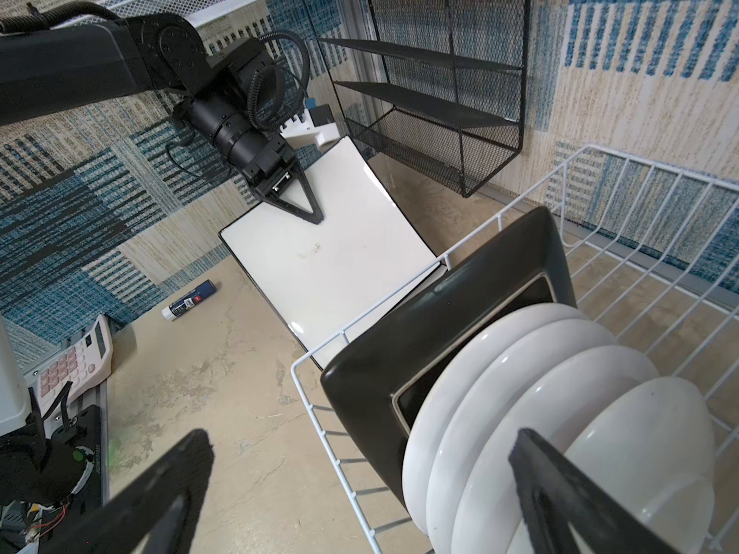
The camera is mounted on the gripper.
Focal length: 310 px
> Estimate depth: the small blue-and-white tube seen at <190, 299>. Use a full sentence.
From the viewpoint of this photo, the small blue-and-white tube seen at <190, 299> is 22.6 inches away.
> In this picture, how far from the camera is the round plates seen at <523, 374>? Use a full sentence.
The image puts the round plates seen at <523, 374> at a depth of 7.4 inches.
> Can you tell if the spot at <447, 383> is closer to the camera than the spot at <51, 322>? Yes or no?
yes
> Say which is more distant from the camera: the spot at <90, 322> or the black plate seen at <403, 345>. Use a full sentence.
Ranking the spot at <90, 322> and the black plate seen at <403, 345> by depth, the farther comes out as the spot at <90, 322>.
> What is the depth value of the spot at <177, 161>? Use a full sentence.
The depth of the spot at <177, 161> is 23.1 inches.
> Is the spot at <348, 311> farther from the camera than the spot at <473, 517>? Yes or no?
yes
